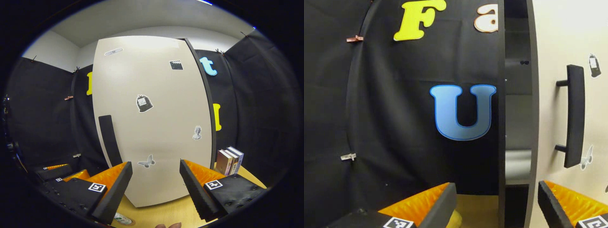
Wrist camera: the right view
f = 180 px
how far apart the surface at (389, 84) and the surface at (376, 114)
Roughly 19.3 centimetres.

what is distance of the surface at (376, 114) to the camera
Around 89.8 centimetres.

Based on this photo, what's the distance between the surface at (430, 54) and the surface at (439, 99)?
About 27.1 centimetres, straight-line.

